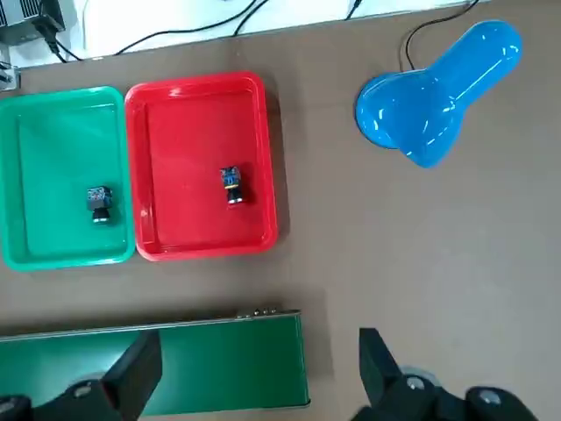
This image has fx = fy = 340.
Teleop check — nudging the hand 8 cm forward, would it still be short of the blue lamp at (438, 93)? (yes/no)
yes
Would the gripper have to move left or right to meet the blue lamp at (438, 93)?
right
